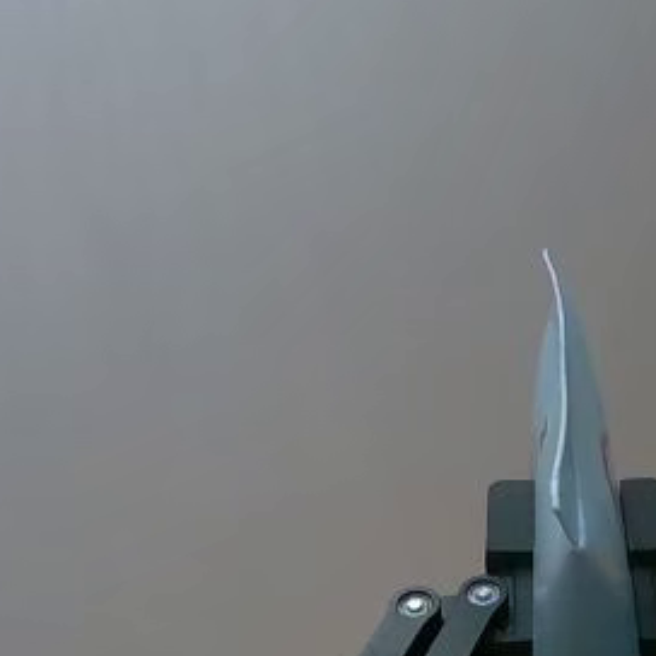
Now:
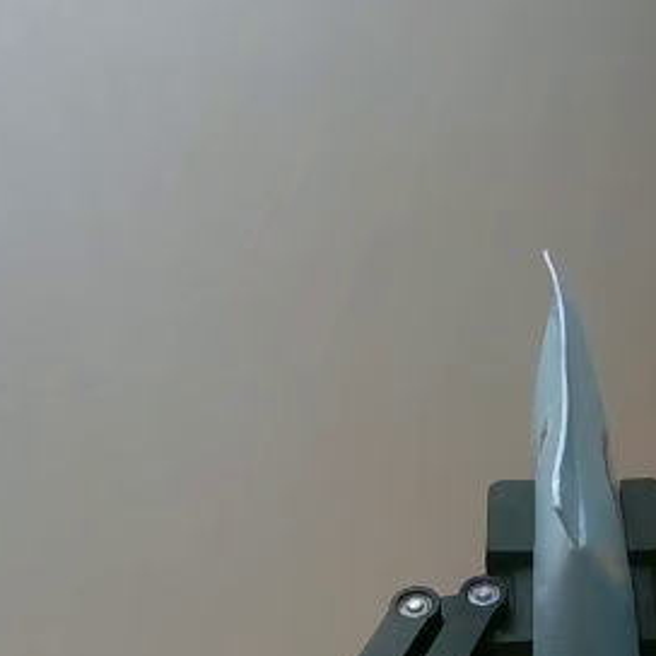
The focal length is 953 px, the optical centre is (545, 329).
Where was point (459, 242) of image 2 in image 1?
[626, 227]
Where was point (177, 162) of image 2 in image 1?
[366, 138]
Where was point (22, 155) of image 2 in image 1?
[231, 126]
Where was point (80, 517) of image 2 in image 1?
[266, 471]
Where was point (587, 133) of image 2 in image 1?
out of view
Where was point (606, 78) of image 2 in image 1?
out of view
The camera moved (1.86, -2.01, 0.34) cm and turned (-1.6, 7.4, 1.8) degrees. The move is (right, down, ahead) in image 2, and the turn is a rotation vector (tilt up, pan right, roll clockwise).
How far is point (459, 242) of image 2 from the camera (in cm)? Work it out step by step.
Match in image 1: (626, 227)
Lens distortion: small
Without the rotation = (626, 227) rotated by (1.6, -7.4, -1.8) degrees = (499, 200)
Parallax in y = 200 - 242 = -42 px
Pixels from centre = 200 - 329 = -129 px
Depth = (focal length · move down - pixels from centre · move ahead) / parallax = (953 · (-2.01) - (-129) · 0.34) / (-42) = (-1915.53 - (-43.86)) / (-42) = -1871.67 / (-42) = 44.6 cm
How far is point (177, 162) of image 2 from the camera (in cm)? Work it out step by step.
Match in image 1: (366, 138)
Lens distortion: small
Without the rotation = (366, 138) rotated by (1.6, -7.4, -1.8) degrees = (226, 111)
Parallax in y = 111 - 162 = -51 px
Pixels from centre = 111 - 329 = -218 px
Depth = (focal length · move down - pixels from centre · move ahead) / parallax = (953 · (-2.01) - (-218) · 0.34) / (-51) = (-1915.53 - (-74.12)) / (-51) = -1841.41 / (-51) = 36.1 cm
